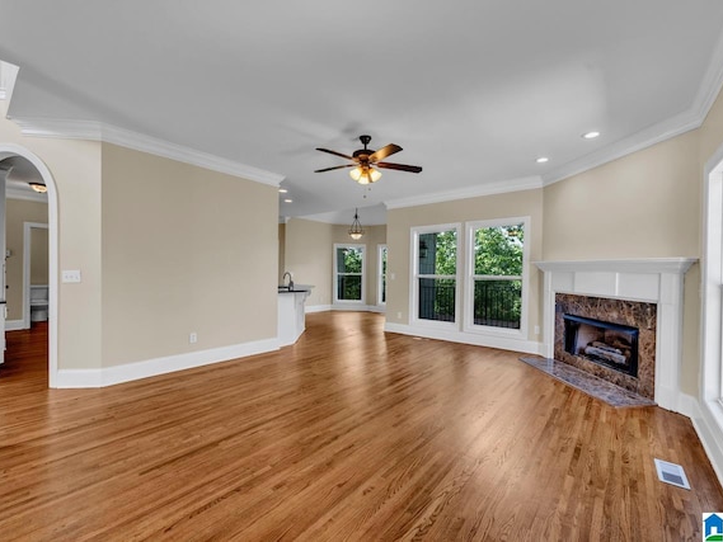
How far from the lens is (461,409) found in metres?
3.11

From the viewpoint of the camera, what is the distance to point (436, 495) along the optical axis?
6.29 feet

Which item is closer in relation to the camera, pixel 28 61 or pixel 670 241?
pixel 28 61

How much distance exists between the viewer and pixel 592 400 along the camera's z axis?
10.9 ft

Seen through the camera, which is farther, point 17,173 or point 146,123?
point 17,173

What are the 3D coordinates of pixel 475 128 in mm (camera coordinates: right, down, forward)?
(1190, -1472, 3447)

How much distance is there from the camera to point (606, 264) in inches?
146

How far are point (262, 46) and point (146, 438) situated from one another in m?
2.93

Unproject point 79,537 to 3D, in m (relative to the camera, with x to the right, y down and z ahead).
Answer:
(-1.33, 1.26, 1.64)

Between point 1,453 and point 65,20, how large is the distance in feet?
9.33

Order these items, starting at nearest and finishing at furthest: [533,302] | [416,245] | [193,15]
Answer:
1. [193,15]
2. [533,302]
3. [416,245]

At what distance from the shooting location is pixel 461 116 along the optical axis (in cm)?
317

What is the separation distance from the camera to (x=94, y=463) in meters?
2.26

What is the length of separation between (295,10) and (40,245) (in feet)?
30.6

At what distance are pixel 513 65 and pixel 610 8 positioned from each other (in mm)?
614

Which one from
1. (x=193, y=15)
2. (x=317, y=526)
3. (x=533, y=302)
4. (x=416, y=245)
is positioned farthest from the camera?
(x=416, y=245)

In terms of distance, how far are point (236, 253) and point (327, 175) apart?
69.5 inches

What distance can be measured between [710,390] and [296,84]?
412 centimetres

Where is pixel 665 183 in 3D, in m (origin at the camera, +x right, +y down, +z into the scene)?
(3.05, -0.88, 3.27)

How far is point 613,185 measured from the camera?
3.88 m

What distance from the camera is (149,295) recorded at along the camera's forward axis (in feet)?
13.3

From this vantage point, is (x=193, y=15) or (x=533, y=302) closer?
(x=193, y=15)

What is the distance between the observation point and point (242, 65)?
2480 mm
